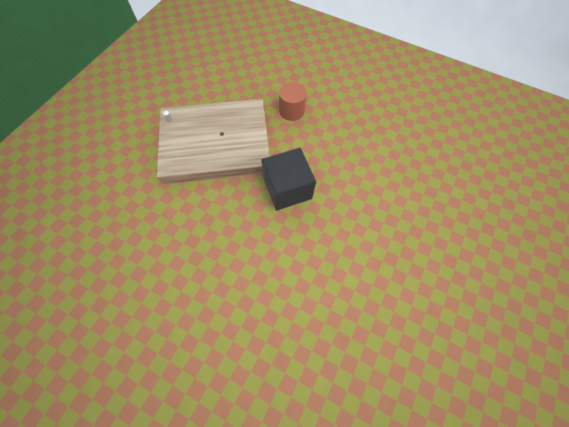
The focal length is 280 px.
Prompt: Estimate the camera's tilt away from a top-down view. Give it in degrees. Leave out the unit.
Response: 22

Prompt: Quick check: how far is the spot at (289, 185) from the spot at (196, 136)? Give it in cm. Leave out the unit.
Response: 14.5

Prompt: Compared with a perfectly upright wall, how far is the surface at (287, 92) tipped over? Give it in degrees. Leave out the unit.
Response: 90

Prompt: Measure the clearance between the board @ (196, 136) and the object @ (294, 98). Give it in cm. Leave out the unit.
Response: 2.1

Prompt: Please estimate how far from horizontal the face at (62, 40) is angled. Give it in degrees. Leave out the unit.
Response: 90

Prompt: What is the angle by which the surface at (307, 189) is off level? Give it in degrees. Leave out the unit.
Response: 89

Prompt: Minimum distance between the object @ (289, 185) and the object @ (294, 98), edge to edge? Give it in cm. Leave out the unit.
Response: 7.6

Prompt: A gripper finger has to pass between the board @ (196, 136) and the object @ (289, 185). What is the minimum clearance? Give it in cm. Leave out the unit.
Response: 0.5

